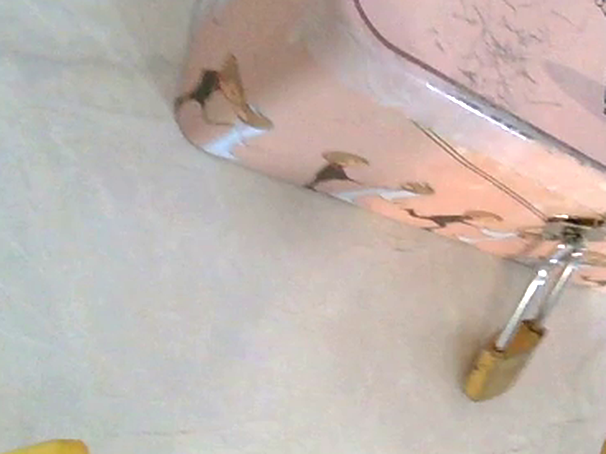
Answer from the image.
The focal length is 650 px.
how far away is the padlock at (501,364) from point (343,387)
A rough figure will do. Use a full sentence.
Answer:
The straight-line distance between point (343,387) and the padlock at (501,364) is 0.06 meters.
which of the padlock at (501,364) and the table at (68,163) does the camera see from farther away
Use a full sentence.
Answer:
Comparing how far the padlock at (501,364) and the table at (68,163) are from the camera, the farther is the padlock.
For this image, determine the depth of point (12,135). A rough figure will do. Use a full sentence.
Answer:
The distance from the camera to point (12,135) comes out to 0.17 meters.
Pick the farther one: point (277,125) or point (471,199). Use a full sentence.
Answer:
Between point (471,199) and point (277,125), the one that lies farther from the camera is point (471,199).
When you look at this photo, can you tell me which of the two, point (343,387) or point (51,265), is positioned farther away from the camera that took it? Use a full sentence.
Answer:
Of the pair point (343,387) and point (51,265), the one farther out is point (343,387).
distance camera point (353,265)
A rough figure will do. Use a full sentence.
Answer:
The distance from the camera to point (353,265) comes out to 0.22 meters.
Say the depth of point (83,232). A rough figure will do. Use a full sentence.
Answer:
Point (83,232) is at a depth of 0.18 meters.
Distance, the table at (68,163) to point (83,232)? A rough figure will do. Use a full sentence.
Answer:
Measured point to point, the table at (68,163) and point (83,232) are 0.02 meters apart.
